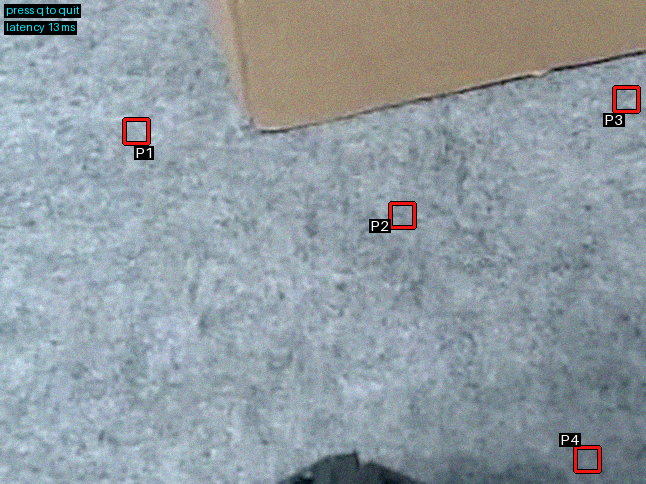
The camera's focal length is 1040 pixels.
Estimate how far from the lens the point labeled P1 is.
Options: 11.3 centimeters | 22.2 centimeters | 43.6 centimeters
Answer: 22.2 centimeters
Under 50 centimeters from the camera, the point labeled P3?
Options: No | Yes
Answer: Yes
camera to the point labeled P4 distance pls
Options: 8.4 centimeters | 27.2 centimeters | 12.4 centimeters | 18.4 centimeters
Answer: 18.4 centimeters
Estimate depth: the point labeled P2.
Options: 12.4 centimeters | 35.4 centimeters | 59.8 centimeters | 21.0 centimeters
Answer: 21.0 centimeters
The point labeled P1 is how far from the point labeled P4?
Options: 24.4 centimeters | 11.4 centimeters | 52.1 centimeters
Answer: 11.4 centimeters
